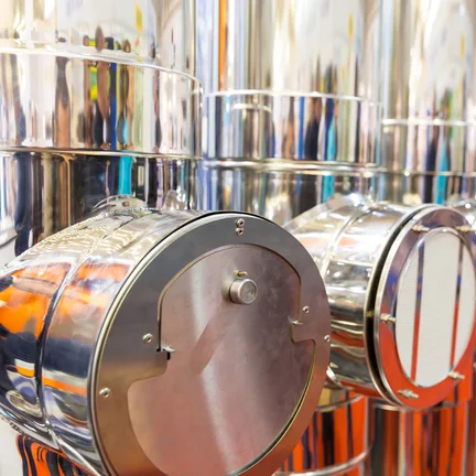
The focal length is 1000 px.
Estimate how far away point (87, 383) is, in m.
0.889
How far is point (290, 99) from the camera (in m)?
1.228
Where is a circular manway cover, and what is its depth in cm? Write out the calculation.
Pixel: (429, 306)
Edges: (413, 406), (442, 209)
Span in pixels = sqrt((442 - 413)^2 + (406 - 209)^2) = 199 px
Real span ≈ 24.9 cm
Distance from the camera = focal length * real span / span in pixels = 1000 * 24.9 / 199 = 125.1 cm
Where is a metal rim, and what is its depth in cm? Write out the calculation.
Pixel: (388, 302)
Edges: (406, 406), (434, 207)
Span in pixels = sqrt((434 - 406)^2 + (406 - 207)^2) = 201 px
Real span ≈ 24.1 cm
Distance from the camera = focal length * real span / span in pixels = 1000 * 24.1 / 201 = 119.9 cm
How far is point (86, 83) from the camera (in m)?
0.994
